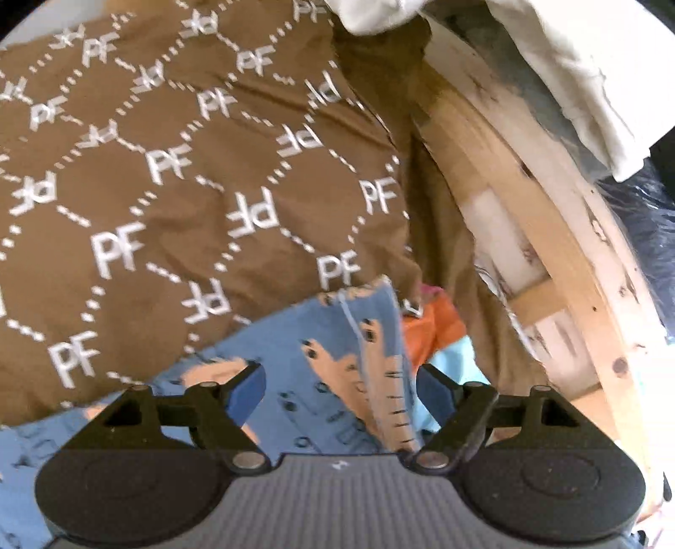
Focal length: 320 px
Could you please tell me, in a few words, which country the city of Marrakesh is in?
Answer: It is in Morocco
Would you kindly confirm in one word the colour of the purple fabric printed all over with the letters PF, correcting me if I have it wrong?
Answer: Brown
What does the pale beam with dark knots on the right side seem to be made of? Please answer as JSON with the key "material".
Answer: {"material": "wood"}
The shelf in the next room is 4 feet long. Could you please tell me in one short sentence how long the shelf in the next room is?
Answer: The shelf is 4 feet long.
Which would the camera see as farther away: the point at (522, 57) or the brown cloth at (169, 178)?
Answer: point at (522, 57)
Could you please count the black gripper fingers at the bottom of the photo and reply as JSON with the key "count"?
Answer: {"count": 2}
